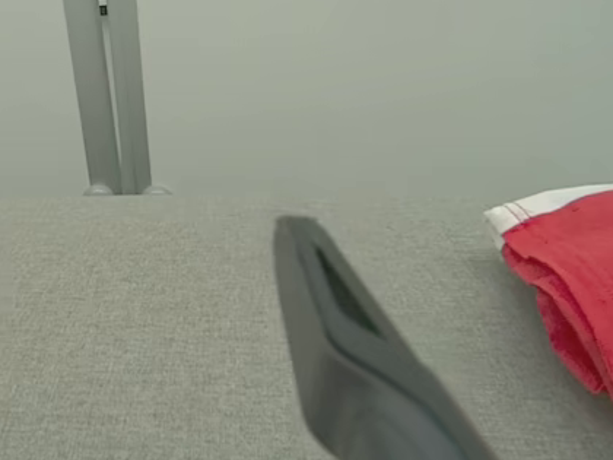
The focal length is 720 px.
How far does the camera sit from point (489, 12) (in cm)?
75.3

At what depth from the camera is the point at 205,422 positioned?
0.300m

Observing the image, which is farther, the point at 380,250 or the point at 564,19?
the point at 564,19

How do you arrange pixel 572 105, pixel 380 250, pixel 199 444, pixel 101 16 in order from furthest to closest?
1. pixel 572 105
2. pixel 101 16
3. pixel 380 250
4. pixel 199 444

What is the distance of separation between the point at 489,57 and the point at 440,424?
29.09 inches

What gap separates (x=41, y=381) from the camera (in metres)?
0.313

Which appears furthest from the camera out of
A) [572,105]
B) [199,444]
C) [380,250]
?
[572,105]

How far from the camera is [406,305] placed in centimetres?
38.2

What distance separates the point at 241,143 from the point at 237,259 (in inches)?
15.93

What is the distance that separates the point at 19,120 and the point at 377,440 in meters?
0.789

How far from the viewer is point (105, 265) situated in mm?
405

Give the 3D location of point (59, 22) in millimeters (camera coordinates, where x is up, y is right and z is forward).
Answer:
(223, -258, 732)

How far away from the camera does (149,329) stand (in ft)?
1.150

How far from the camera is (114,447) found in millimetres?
285

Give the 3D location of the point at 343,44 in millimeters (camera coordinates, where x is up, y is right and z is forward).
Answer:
(187, 37, 758)

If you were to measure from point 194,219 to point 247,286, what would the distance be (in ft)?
0.317

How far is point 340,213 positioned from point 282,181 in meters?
0.356

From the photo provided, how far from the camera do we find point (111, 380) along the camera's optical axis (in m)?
0.318

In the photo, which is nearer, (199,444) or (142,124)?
(199,444)

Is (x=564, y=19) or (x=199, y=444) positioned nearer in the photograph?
(x=199, y=444)

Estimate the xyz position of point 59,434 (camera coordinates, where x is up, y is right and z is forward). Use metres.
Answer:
(-0.085, -0.099, 0.288)

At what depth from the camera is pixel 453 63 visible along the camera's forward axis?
77.6cm
